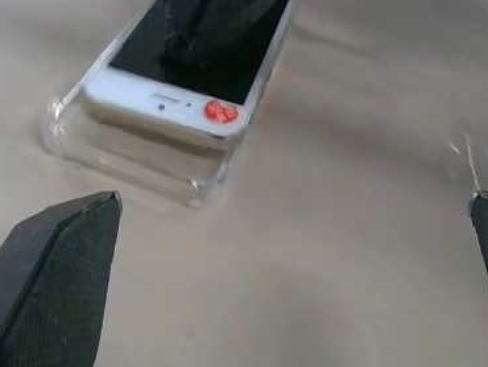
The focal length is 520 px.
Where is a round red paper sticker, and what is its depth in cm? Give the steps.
Location: (218, 111)
Opposite edges: (204, 108), (237, 117)
Apparent size = sqrt((237 - 204)**2 + (117 - 108)**2) = 34 px
Real size ~ 1.1 cm
Distance from the camera = focal length * real size / apparent size = 520 * 1.1 / 34 = 16.8 cm
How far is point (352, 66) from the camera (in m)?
0.225
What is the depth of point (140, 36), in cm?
18.6
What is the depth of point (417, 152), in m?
0.197
